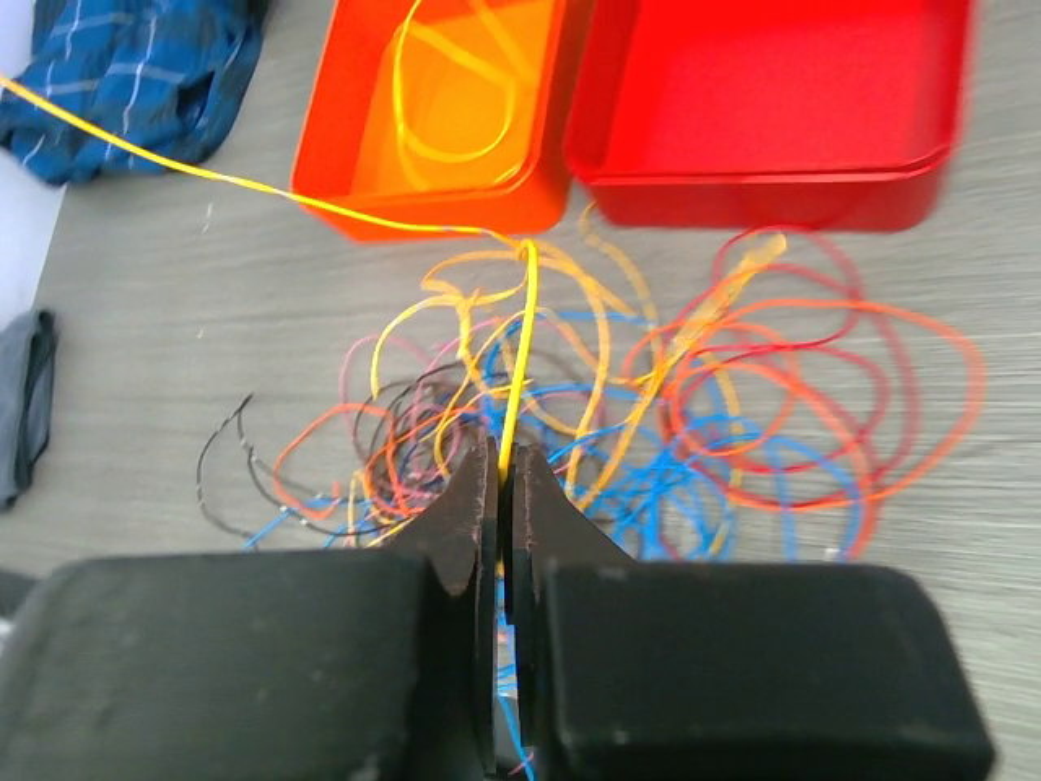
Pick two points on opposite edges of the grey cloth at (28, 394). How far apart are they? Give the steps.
Physical size ≈ 16.7 cm
Opposite edges: (28, 313), (28, 487)
Apparent size = 487 − 313 = 174 px
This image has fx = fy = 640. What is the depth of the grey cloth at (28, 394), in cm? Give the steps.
Depth = focal length × physical size / apparent size = 640 × 16.7 / 174 = 61.4 cm
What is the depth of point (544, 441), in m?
0.368
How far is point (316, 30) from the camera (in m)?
0.556
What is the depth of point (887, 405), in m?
0.302
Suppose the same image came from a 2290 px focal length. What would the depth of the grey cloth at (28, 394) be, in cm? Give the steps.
Depth = focal length × physical size / apparent size = 2290 × 16.7 / 174 = 219.8 cm
